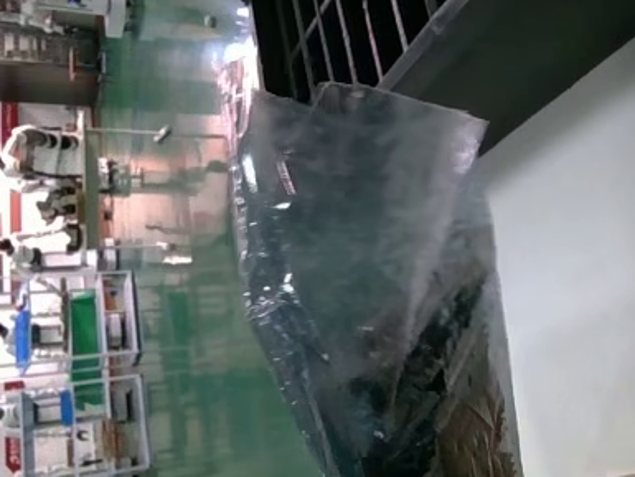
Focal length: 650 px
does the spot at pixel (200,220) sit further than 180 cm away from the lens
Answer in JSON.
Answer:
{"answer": true}
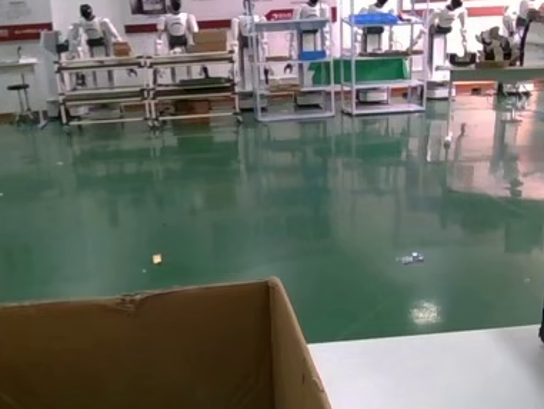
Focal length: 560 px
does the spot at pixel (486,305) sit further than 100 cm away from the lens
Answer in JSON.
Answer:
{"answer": true}
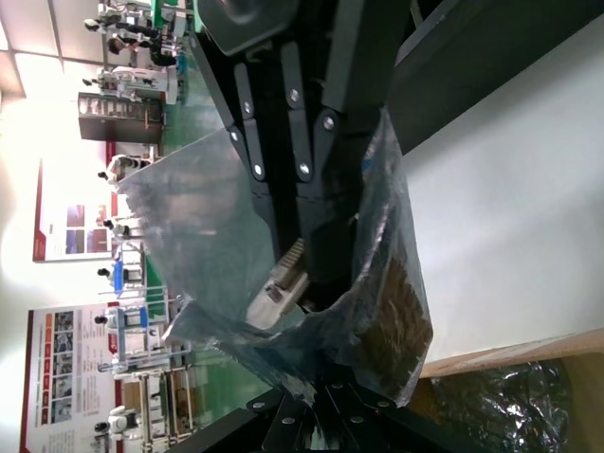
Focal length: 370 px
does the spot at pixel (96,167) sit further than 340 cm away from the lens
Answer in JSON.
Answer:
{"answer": true}
